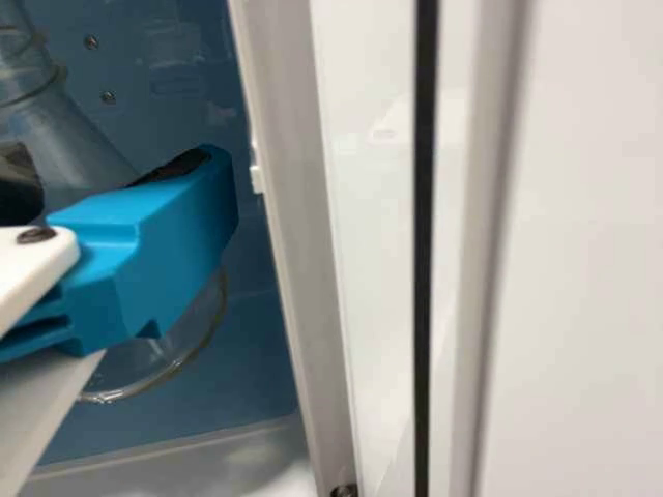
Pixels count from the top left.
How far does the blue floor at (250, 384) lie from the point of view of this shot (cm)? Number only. 26.7
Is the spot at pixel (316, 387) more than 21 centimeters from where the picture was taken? no
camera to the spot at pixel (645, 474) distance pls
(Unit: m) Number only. 0.063
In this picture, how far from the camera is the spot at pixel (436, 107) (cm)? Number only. 6.6
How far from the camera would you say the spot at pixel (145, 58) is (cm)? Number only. 26.9
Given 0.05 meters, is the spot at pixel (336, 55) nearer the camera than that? no
